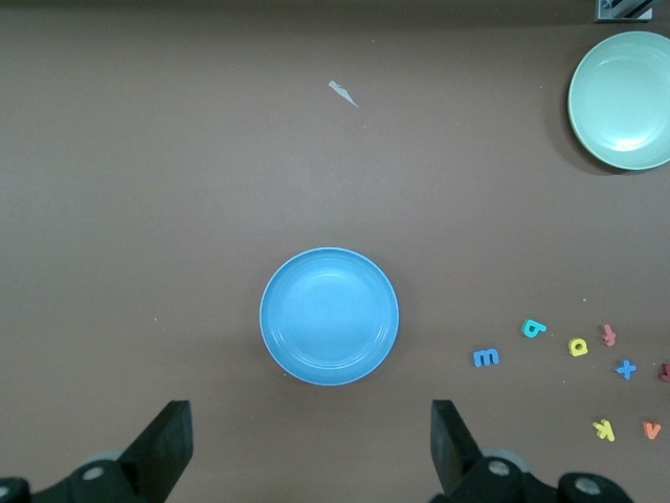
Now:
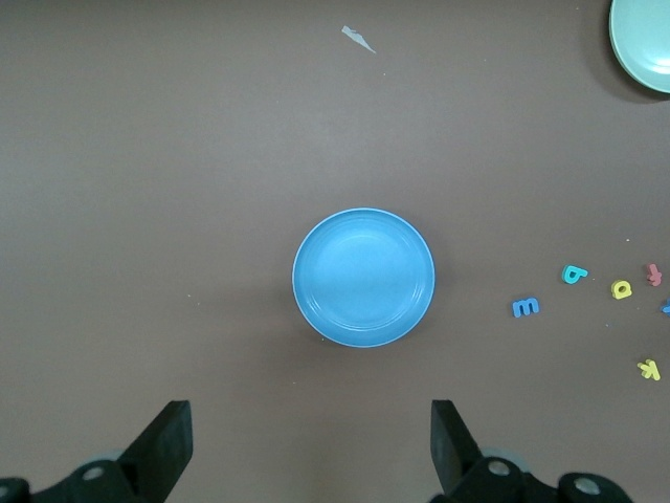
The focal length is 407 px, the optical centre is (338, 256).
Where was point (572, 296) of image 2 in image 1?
[531, 349]
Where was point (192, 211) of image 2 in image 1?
[169, 236]
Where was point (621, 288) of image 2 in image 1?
[577, 346]
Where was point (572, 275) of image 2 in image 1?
[531, 329]
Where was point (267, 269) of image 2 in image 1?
[236, 299]
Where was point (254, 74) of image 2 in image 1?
[244, 115]
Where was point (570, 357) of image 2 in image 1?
[527, 412]
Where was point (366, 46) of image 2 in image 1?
[350, 100]
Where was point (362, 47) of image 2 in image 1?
[346, 101]
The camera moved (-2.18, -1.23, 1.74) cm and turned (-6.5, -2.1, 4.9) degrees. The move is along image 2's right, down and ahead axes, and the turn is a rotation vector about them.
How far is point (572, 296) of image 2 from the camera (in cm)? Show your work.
Same point in image 1: (531, 349)
Lens distortion: small
With the camera's turn undone = (531, 349) rotated by (6.5, 2.1, -4.9) degrees = (551, 285)
Parallax in x = 551 - 572 = -21 px
Pixels from centre = 551 - 338 = 213 px
Depth = (focal length * move right - pixels from centre * move ahead) / parallax = (407 * (-2.18) - 213 * 1.74) / (-21) = (-887.26 - 370.62) / (-21) = -1257.88 / (-21) = 59.9 cm
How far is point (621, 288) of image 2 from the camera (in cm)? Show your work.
Same point in image 1: (577, 346)
Lens distortion: small
With the camera's turn undone = (577, 346) rotated by (6.5, 2.1, -4.9) degrees = (598, 279)
Parallax in x = 598 - 621 = -23 px
Pixels from centre = 598 - 338 = 260 px
Depth = (focal length * move right - pixels from centre * move ahead) / parallax = (407 * (-2.18) - 260 * 1.74) / (-23) = (-887.26 - 452.4) / (-23) = -1339.66 / (-23) = 58.2 cm
